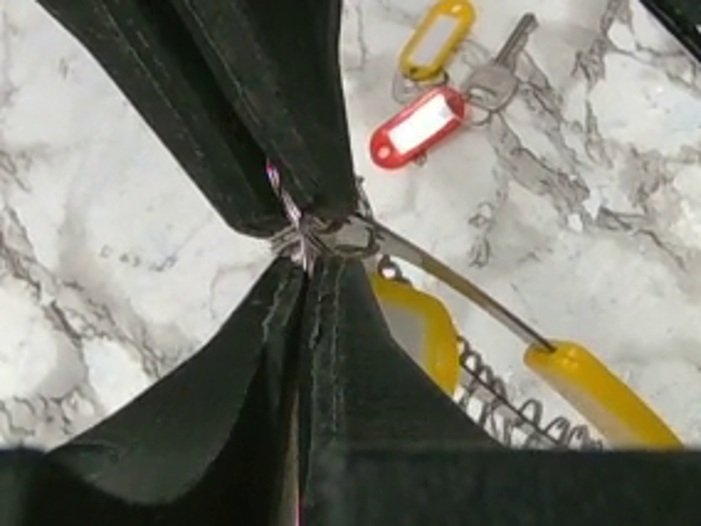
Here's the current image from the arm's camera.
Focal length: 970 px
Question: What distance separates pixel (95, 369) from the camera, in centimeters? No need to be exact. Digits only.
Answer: 45

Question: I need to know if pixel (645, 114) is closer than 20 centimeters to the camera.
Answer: No.

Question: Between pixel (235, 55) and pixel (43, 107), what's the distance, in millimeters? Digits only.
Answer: 415

